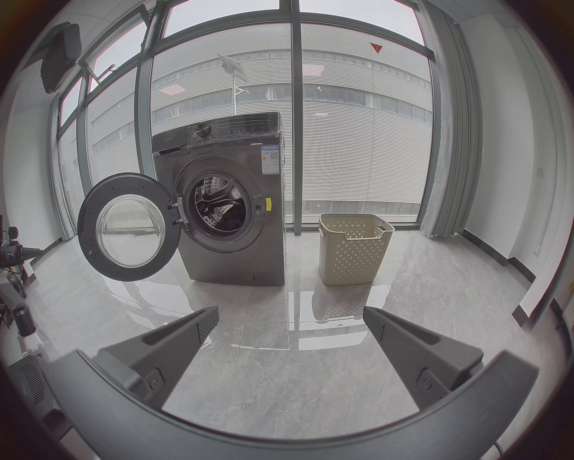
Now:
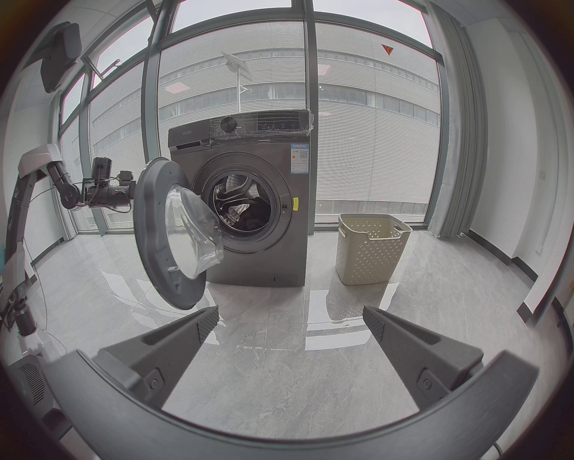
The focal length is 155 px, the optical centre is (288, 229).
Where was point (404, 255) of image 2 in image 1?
[393, 256]
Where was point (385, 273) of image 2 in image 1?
[368, 274]
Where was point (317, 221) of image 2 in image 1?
[304, 221]
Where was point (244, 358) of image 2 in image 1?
[219, 353]
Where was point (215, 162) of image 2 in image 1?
[193, 165]
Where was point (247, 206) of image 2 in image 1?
[230, 206]
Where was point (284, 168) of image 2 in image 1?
[256, 170]
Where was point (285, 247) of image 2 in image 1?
[262, 246]
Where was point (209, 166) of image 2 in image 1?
[188, 169]
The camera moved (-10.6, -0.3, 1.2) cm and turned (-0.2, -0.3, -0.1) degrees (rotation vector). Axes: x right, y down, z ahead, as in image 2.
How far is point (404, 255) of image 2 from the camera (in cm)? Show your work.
Same point in image 1: (393, 256)
Lens distortion: too large to triangulate
Depth by eye ~ 105.3 cm
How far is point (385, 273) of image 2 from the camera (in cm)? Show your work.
Same point in image 1: (368, 274)
Lens distortion: too large to triangulate
Depth by eye ~ 78.7 cm
